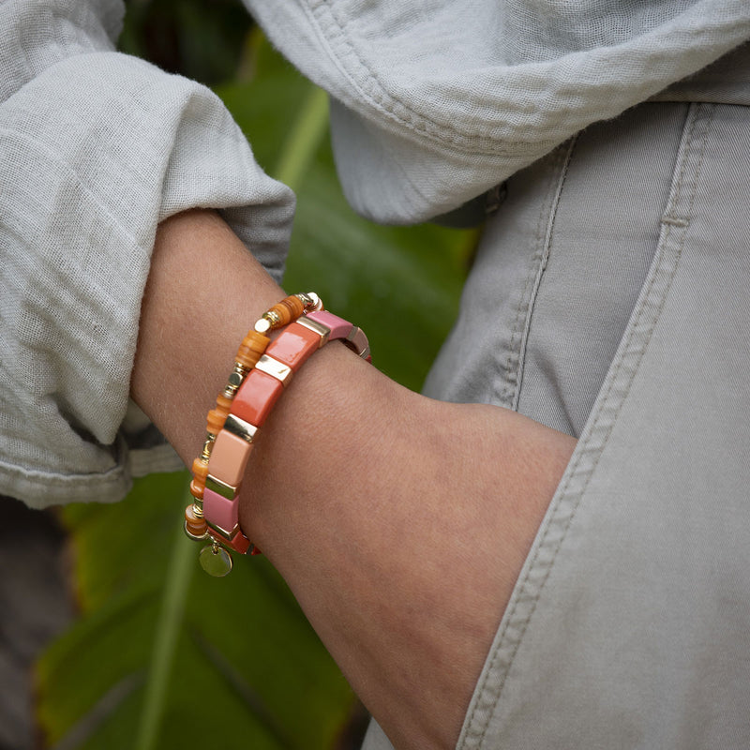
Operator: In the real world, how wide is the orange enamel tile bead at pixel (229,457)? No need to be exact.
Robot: Approximately 8 millimeters.
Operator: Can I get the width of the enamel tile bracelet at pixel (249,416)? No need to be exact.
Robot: The enamel tile bracelet at pixel (249,416): about 11 millimeters.
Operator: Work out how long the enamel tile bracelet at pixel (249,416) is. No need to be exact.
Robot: 65 millimeters or so.
